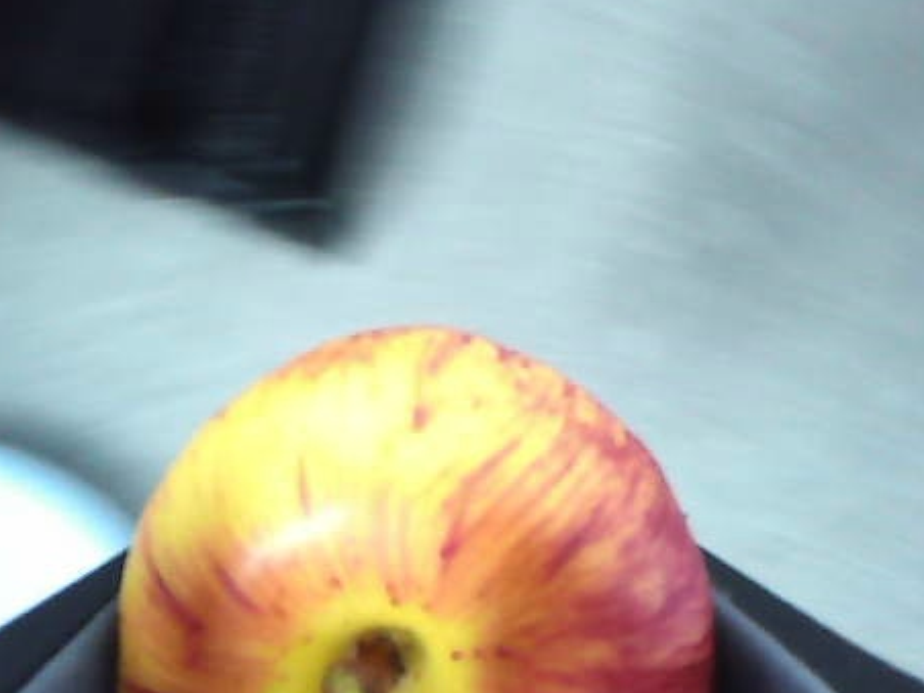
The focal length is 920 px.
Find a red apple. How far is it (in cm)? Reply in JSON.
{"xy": [416, 577], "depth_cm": 8.8}
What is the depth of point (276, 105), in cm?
31.8
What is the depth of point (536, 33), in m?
0.325
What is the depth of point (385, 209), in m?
0.328
